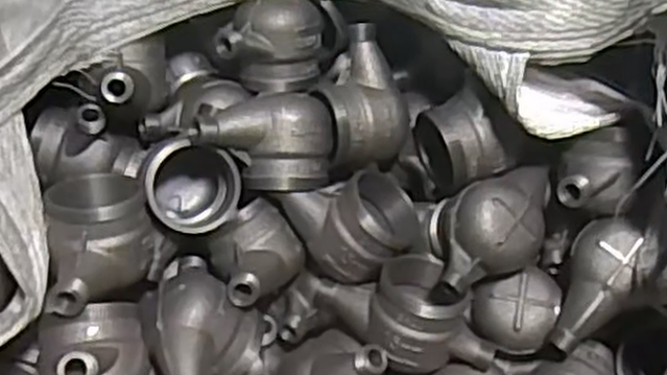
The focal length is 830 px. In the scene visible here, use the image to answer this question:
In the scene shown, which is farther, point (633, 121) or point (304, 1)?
point (304, 1)

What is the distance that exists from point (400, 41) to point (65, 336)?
0.41 meters

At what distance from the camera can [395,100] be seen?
73.4 centimetres

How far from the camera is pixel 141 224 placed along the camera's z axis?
0.67m

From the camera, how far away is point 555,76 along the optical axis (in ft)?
2.15

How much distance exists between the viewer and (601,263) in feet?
2.22

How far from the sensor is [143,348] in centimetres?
64.0

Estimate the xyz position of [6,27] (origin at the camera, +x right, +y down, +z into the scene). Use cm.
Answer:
(-25.5, -12.5, 65.9)

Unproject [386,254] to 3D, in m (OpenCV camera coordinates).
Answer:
(0.045, 0.057, 0.704)

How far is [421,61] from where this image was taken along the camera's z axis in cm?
79.7

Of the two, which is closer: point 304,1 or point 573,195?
point 573,195

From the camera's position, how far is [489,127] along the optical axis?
0.70 m

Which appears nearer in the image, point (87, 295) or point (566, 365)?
point (87, 295)

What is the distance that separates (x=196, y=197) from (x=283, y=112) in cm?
13.0

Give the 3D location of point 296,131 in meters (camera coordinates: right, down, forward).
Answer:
(-0.030, -0.047, 0.690)

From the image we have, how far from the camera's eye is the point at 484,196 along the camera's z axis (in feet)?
2.26

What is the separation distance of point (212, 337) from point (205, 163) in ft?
0.58

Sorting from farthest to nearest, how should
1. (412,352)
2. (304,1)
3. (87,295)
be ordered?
(304,1) → (412,352) → (87,295)

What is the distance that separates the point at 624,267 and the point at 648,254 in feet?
0.07

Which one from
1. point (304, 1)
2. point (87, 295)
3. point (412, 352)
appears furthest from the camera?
point (304, 1)

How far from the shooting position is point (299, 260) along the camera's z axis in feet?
2.38

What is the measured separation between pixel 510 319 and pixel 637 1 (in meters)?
0.29

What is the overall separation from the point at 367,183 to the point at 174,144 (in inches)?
6.80
